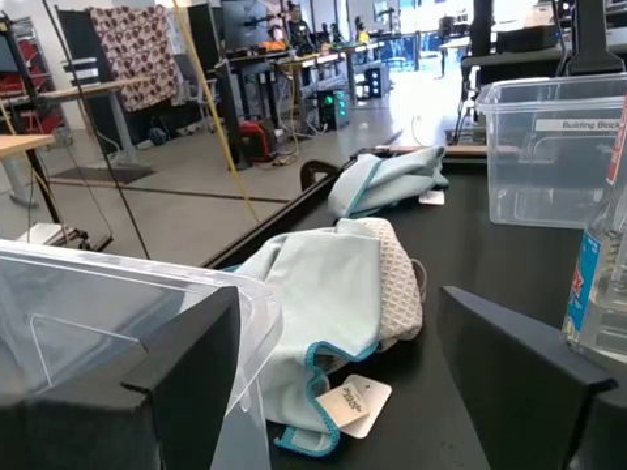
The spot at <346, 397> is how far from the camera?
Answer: around 1.0 feet
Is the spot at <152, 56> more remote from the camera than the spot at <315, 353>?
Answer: yes
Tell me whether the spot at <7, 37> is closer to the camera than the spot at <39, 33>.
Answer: yes
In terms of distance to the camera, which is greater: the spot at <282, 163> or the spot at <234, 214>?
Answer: the spot at <282, 163>
